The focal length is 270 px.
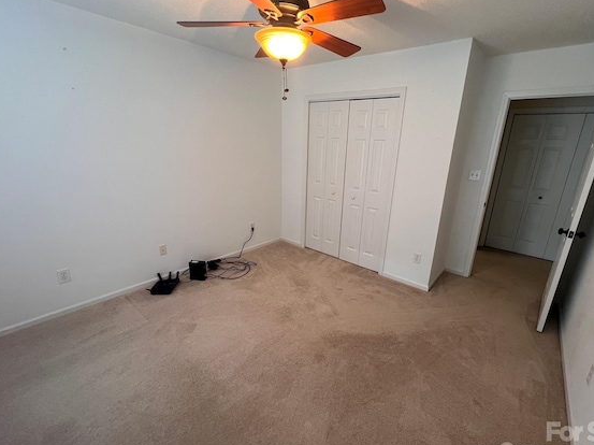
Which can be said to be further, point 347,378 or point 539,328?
point 539,328

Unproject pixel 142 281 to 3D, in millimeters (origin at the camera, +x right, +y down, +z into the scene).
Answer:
(-1553, 599, 2812)

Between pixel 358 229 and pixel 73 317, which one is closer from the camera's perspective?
pixel 73 317

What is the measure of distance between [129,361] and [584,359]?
2.89 m

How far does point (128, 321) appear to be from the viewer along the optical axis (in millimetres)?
2309

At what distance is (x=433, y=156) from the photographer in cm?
249

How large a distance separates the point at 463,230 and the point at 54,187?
3900 millimetres

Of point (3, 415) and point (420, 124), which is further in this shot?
point (420, 124)

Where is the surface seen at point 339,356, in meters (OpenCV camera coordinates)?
(0.33, 0.98, 1.92)

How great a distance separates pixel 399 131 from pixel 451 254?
1.61m

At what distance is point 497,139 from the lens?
102 inches

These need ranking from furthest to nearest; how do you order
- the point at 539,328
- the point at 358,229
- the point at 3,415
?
1. the point at 358,229
2. the point at 539,328
3. the point at 3,415

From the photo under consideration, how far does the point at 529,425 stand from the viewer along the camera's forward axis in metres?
1.40

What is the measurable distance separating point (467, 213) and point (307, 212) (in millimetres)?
1984

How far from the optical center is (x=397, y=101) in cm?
265

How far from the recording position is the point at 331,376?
5.75 feet

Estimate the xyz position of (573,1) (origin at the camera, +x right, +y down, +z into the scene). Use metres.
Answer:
(1.64, -1.30, 1.49)

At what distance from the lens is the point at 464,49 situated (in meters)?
2.16

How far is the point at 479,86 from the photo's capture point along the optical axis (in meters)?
2.56

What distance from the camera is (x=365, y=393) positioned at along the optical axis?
1624 millimetres

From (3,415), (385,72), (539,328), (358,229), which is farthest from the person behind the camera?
(358,229)

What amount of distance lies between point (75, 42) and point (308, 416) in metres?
3.05

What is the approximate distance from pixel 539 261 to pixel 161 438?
4.65 meters
